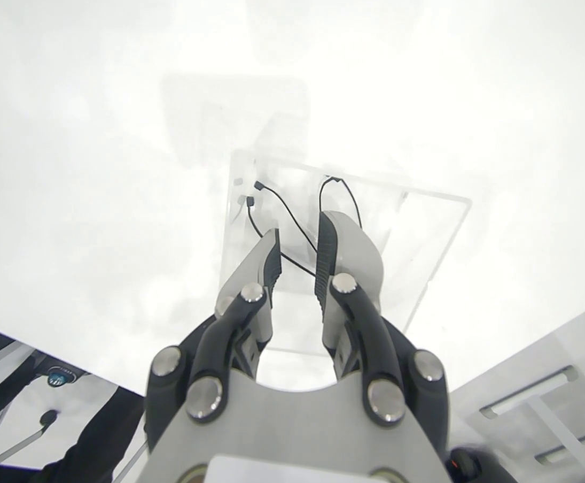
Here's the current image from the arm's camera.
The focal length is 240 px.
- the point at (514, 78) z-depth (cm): 11
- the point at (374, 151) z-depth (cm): 12
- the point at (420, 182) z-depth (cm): 13
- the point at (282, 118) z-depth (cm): 12
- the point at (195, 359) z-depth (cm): 7
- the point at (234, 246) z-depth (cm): 15
